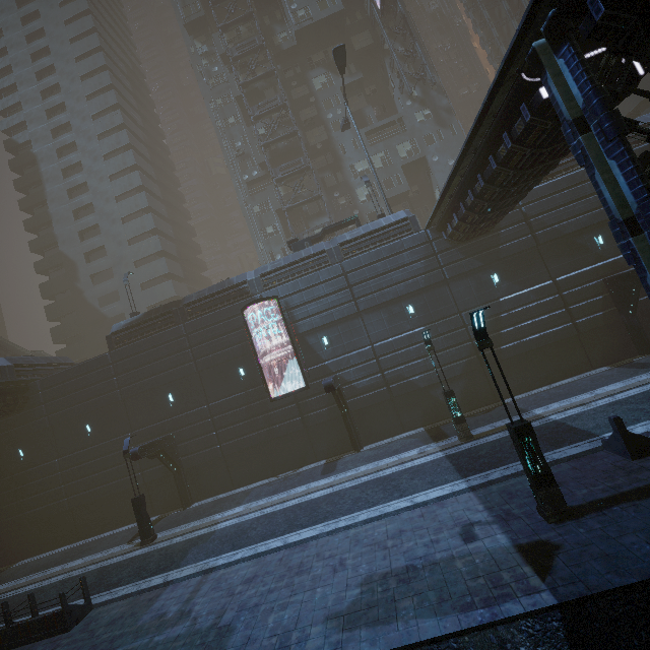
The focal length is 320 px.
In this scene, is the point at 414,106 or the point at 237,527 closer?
the point at 237,527

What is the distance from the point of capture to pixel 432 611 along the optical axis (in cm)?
689

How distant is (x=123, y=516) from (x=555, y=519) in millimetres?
25986

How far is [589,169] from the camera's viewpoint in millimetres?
8750

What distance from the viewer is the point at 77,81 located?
141ft

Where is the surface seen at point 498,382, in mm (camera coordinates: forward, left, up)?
(20375, -10856, -3597)

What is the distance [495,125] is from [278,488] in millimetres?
20060

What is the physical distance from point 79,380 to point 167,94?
82.9 metres

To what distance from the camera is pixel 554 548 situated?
291 inches

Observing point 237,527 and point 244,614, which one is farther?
point 237,527

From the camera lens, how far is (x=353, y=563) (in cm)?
946

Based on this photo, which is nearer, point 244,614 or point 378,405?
point 244,614

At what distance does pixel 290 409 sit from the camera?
21625 mm

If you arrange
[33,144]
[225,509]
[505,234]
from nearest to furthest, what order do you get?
[225,509] < [505,234] < [33,144]

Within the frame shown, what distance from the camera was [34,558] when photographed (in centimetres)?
2277

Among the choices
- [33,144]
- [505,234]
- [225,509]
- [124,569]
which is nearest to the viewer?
[124,569]

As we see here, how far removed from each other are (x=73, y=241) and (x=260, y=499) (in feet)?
137

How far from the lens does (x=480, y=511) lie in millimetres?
9750

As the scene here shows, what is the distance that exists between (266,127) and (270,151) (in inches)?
184

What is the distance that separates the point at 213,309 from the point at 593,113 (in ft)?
70.7

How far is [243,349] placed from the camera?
2239cm

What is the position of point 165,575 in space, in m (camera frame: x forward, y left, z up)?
(12.98, 6.39, -10.00)

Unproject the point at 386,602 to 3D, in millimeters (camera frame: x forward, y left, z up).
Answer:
(7574, -1432, -6474)
